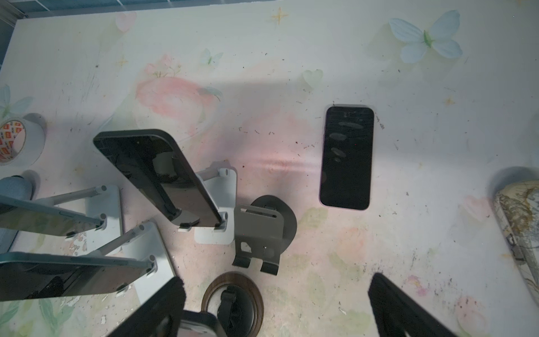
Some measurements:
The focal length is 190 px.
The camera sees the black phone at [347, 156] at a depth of 0.287 m.
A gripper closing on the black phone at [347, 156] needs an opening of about 0.071 m.
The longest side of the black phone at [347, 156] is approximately 0.147 m.
